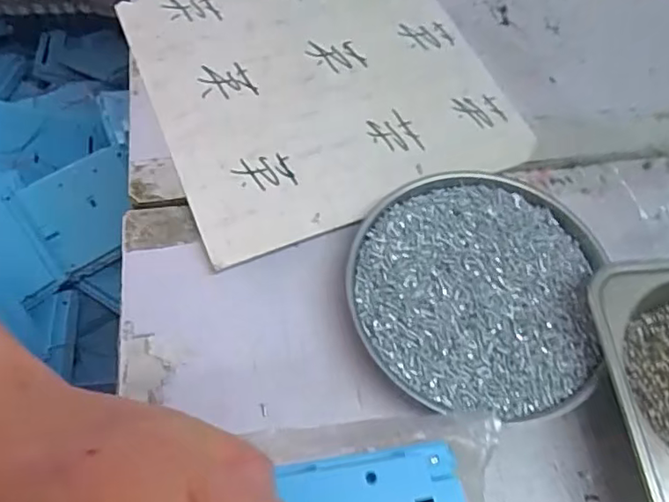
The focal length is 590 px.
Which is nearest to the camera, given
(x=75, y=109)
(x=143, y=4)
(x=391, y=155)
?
(x=391, y=155)

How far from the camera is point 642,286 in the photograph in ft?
0.945

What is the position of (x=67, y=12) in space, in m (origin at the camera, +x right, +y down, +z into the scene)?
(-0.504, -0.449, 1.105)

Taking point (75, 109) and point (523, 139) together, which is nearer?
point (523, 139)

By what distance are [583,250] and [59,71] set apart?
1051mm

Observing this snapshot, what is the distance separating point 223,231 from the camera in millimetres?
325

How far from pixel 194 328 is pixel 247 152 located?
110 millimetres

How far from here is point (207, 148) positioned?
0.350 meters

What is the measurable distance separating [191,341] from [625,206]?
0.264 metres

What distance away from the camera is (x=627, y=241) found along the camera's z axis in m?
0.343

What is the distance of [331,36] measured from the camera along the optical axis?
397 millimetres

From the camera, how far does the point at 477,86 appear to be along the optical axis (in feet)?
1.251

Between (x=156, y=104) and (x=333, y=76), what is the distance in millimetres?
115

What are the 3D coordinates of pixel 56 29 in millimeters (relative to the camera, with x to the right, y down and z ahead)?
(-541, -432, 1141)

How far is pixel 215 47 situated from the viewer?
388 millimetres

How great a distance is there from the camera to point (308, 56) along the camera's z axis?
1.278 ft

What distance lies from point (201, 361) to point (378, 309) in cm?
9.5

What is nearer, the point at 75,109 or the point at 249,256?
the point at 249,256

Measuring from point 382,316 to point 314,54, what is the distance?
0.632ft

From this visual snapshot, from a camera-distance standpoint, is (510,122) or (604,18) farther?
(604,18)

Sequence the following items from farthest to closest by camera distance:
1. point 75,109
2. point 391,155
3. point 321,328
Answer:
point 75,109 > point 391,155 > point 321,328

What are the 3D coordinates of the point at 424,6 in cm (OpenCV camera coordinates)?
(6.4, -17.3, 41.5)

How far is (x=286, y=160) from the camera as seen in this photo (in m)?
0.348
